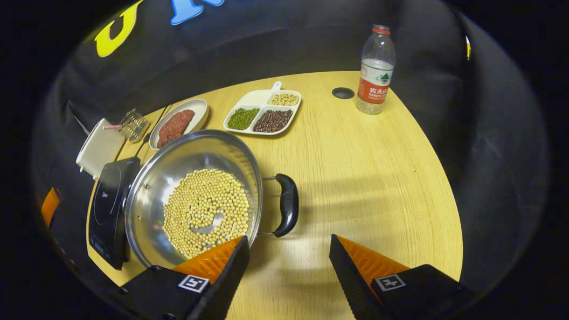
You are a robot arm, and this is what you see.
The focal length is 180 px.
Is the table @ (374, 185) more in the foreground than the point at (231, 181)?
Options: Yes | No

Yes

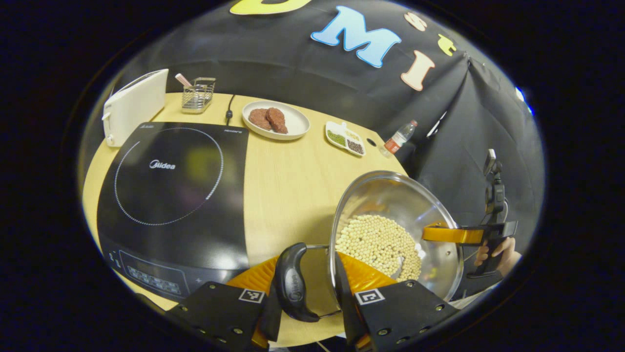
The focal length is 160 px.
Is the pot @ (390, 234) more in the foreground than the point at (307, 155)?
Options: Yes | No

Yes

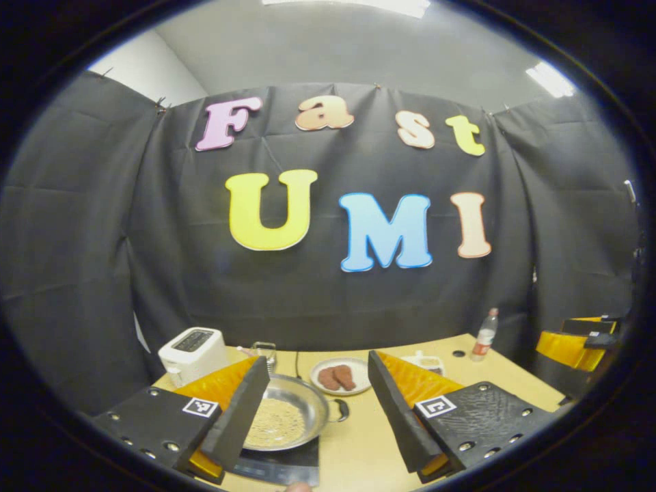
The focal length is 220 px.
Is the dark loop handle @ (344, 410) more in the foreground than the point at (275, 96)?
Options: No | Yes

Yes

